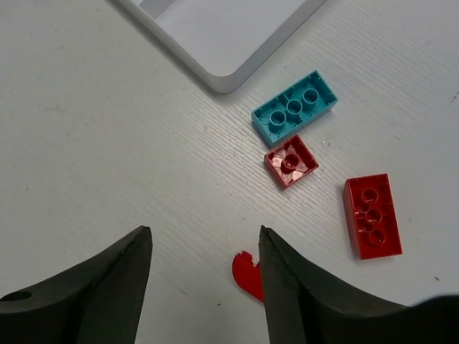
Operator: Does the cyan lego at 308,98 fit in 83mm of space side to side?
Robot: yes
Operator: Can u tell how long the cyan lego at 308,98 is
Use mm. A rough figure will do.
Robot: Best guess, 67mm.
Operator: Estimate depth: the cyan lego at 308,98. Use mm. A rough figure will do.
Robot: 291mm.
